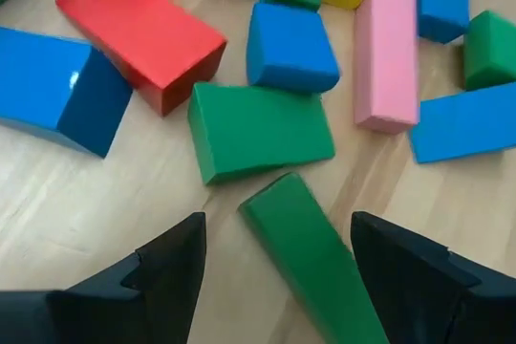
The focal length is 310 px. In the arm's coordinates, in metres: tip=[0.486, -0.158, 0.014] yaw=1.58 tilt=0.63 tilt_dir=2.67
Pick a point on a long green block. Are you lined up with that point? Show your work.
Long green block: at (311, 258)
Where the gripper would land if lowered vertically: (275, 229)
Error right in the picture ≈ 0.012 m
Error up in the picture ≈ -0.010 m
Picture right, in the arm's axes = (cos(yaw), sin(yaw)) = (cos(1.58), sin(1.58)) = (-0.009, 1.000)
Picture up, in the arm's axes = (-sin(yaw), cos(yaw)) = (-1.000, -0.009)
Move = error right × picture right + error up × picture up = 0.012 × (-0.009, 1.000) + (-0.010) × (-1.000, -0.009) = (0.010, 0.012) m
Target = tip + move = (0.486, -0.158) + (0.010, 0.012) = (0.496, -0.146) m
Distance to move = √(0.010² + 0.012²) = 0.016 m
Lined up (within 0.02 m)? 0.016 < 0.02, so yes
